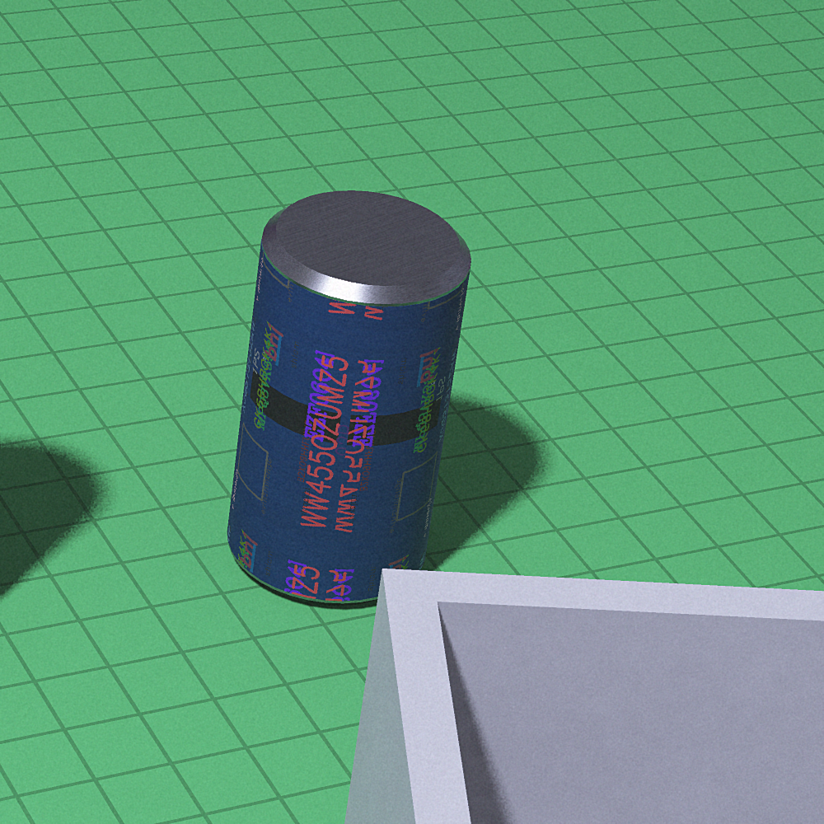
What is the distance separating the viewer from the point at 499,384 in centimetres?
124.5

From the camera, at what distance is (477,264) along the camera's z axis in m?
1.314

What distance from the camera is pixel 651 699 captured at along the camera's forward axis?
862mm

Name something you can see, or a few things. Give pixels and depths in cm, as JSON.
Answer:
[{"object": "can", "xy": [345, 394], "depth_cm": 107.0}]

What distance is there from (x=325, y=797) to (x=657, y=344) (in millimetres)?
304

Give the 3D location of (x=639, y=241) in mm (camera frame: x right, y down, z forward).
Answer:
(88, -67, 1345)

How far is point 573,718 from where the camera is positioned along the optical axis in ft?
2.831

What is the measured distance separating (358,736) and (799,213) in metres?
0.557

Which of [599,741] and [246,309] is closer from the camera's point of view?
[599,741]

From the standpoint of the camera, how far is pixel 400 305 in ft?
3.460

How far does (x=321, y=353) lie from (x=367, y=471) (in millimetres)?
46

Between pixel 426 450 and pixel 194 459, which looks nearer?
pixel 426 450

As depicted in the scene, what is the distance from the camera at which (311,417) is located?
107.7cm

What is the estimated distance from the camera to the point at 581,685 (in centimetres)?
85.7

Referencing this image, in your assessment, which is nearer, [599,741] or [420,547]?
[599,741]

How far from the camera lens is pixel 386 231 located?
1.082 metres

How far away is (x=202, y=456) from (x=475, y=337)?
0.446ft

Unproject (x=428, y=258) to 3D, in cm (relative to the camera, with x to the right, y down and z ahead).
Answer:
(0.5, -4.8, 107.1)
